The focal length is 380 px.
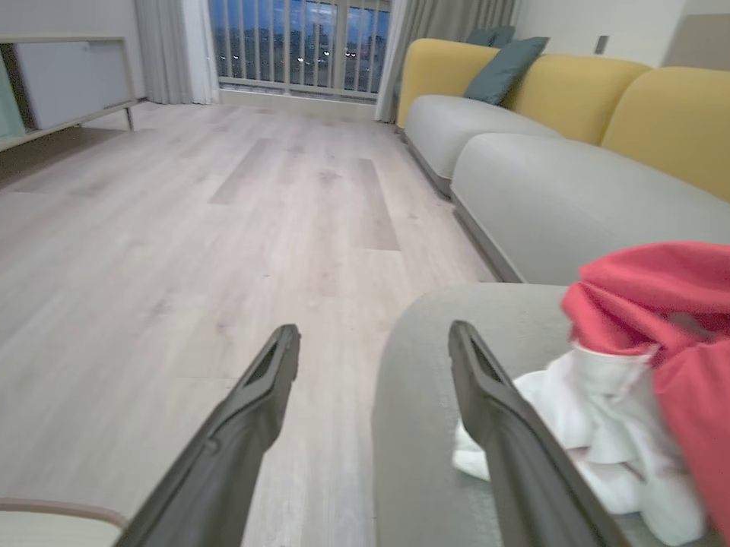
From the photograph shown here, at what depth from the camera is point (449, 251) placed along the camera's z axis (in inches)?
54.00

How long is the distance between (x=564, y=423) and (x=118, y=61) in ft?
8.95

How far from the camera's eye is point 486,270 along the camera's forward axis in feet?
4.20

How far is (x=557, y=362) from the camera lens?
284mm

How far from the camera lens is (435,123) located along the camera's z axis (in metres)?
1.98

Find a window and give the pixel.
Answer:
(299, 39)

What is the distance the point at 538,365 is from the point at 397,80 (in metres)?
3.81

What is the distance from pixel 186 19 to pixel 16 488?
364.0cm

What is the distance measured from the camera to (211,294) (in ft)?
3.35

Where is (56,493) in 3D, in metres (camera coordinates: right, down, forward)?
(-0.460, 0.329, 0.555)

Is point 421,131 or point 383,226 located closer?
point 383,226

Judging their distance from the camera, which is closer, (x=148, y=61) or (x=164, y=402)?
(x=164, y=402)

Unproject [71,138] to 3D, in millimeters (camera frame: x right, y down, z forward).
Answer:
(-1696, -780, 2177)

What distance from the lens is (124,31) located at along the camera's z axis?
2.84 m

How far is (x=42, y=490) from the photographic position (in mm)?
555

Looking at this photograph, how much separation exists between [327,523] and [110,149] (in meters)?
2.26

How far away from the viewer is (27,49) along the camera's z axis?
1467 millimetres

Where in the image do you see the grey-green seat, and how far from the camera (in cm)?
(416,395), 37.3 cm

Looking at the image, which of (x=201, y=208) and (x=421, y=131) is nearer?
(x=201, y=208)
